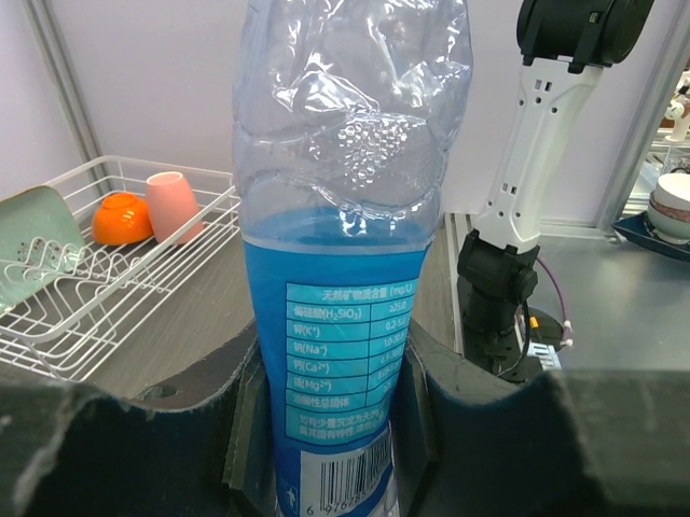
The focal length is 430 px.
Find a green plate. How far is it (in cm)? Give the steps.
Pixel: (38, 242)
Opposite edges: (42, 185), (42, 288)
Apparent size = 288 − 185 = 103 px
Real size ≈ 15.1 cm
Depth = focal length × real size ÷ apparent size = 430 × 15.1 ÷ 103 = 63.0 cm
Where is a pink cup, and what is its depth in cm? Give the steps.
Pixel: (173, 205)
Opposite edges: (149, 213), (197, 203)
Apparent size = √((197 − 149)² + (213 − 203)²) = 49 px
Real size ≈ 7.8 cm
Depth = focal length × real size ÷ apparent size = 430 × 7.8 ÷ 49 = 68.4 cm
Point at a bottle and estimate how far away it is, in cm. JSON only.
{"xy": [345, 312], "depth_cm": 8.4}
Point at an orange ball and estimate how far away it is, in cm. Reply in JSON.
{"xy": [121, 218], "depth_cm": 70.8}
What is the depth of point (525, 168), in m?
0.432
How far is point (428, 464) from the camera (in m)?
0.071
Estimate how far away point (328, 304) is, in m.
0.083
